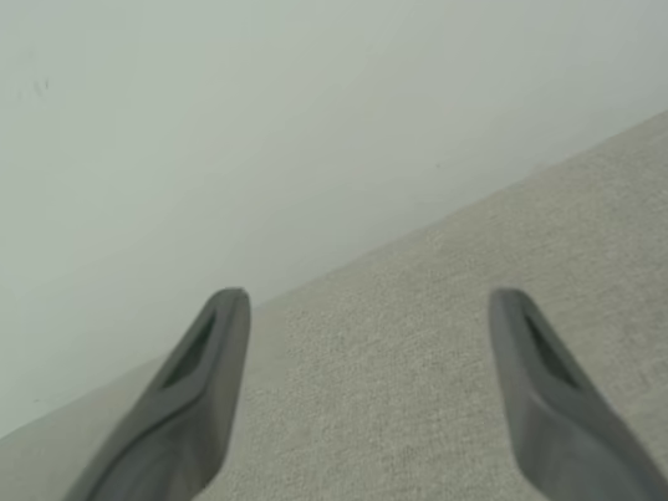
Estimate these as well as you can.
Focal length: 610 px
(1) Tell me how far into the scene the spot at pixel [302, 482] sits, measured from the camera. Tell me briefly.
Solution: Somewhere near 295mm.
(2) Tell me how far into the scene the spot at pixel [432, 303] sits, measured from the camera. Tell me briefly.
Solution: Somewhere near 358mm.
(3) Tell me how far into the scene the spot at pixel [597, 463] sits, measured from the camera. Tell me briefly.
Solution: Somewhere near 69mm.
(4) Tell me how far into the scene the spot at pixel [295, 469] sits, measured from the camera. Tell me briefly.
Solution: Somewhere near 306mm.
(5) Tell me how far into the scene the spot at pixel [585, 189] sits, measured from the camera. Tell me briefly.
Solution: Somewhere near 373mm.
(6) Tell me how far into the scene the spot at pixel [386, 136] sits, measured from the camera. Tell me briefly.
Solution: Somewhere near 626mm.
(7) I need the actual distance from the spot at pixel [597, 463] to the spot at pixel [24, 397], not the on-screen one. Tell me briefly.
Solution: ~982mm
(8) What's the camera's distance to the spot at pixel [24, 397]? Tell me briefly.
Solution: Somewhere near 900mm.
